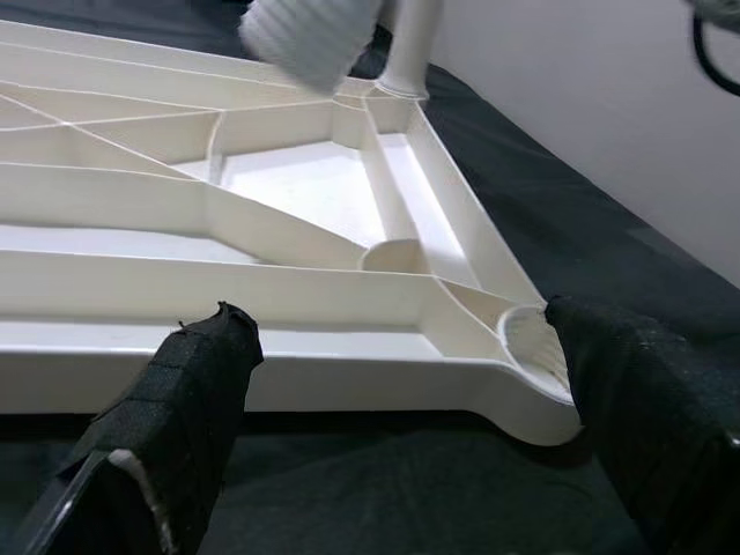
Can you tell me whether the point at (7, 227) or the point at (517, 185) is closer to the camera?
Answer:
The nearer one is the point at (7, 227).
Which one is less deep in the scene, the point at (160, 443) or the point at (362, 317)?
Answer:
It looks like the point at (160, 443) is nearer.
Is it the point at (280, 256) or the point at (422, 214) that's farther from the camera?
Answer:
the point at (422, 214)
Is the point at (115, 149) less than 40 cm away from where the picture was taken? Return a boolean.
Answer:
true
